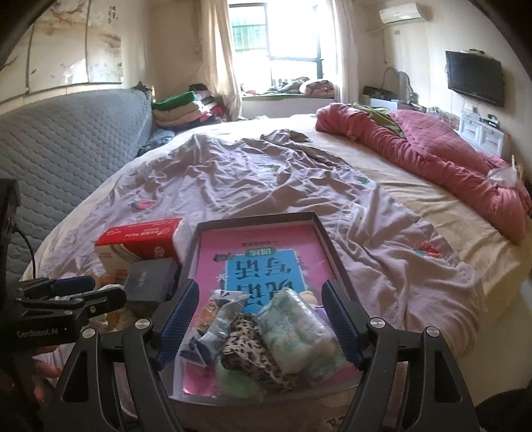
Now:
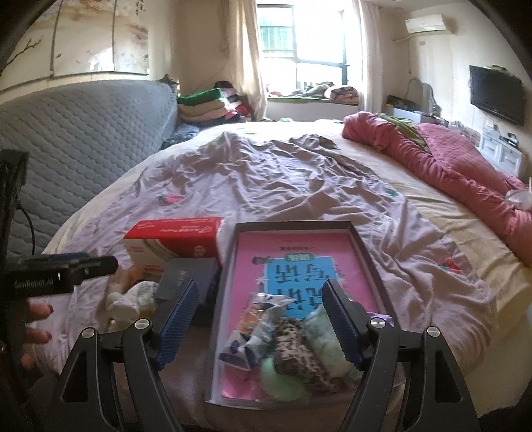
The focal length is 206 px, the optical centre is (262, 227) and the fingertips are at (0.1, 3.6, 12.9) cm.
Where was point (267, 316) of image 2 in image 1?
[224, 312]
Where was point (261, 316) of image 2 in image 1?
[217, 312]
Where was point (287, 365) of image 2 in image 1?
[230, 360]
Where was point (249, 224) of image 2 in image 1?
[211, 222]
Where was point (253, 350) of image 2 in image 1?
[207, 346]
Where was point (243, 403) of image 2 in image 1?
[202, 399]
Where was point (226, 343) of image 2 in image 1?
[185, 340]
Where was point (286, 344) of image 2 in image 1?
[232, 339]
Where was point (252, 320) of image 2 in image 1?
[208, 316]
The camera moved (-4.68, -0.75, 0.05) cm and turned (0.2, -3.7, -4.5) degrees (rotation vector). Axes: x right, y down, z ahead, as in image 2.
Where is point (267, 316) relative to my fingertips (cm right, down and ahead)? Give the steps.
In image 1: (224, 312)
Lens distortion: too large to triangulate
Depth by eye ≈ 23.8 cm
Right of the camera ≈ 0.7 cm
Down from the camera ≈ 11.0 cm
From the fingertips = (right, down, depth) - fingertips = (0.7, 11.0, 23.8) - (0.1, 3.6, 12.9) = (0.6, 7.4, 10.9) cm
Would closing now pinch that exact spot? no
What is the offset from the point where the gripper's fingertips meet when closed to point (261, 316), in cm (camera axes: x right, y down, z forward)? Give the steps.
In image 1: (217, 312)
Lens distortion: too large to triangulate
Depth by eye ≈ 23.6 cm
Right of the camera ≈ 0.0 cm
Down from the camera ≈ 10.9 cm
From the fingertips = (right, down, depth) - fingertips = (0.0, 10.9, 23.6) - (0.1, 3.6, 12.9) = (-0.1, 7.3, 10.7) cm
Would closing now pinch that exact spot? no
